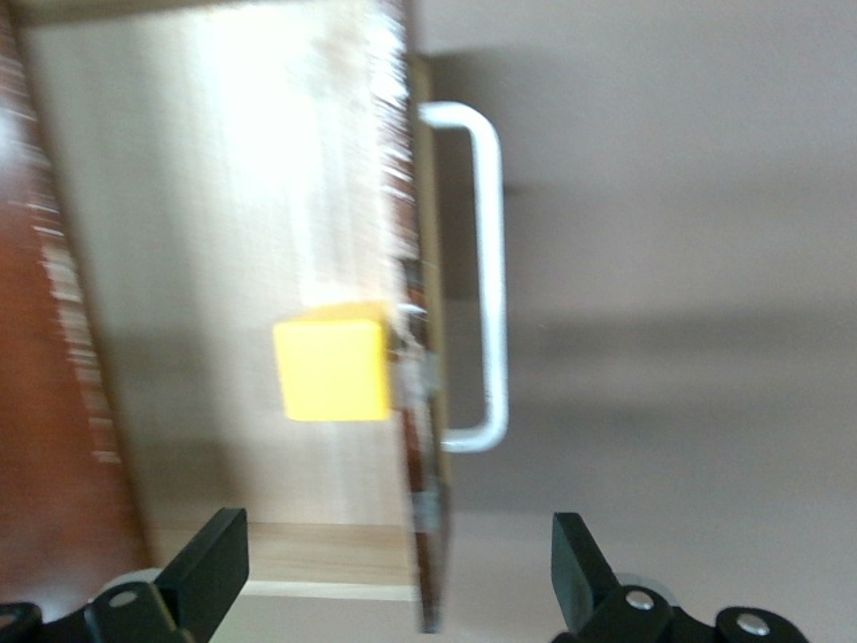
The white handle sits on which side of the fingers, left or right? right
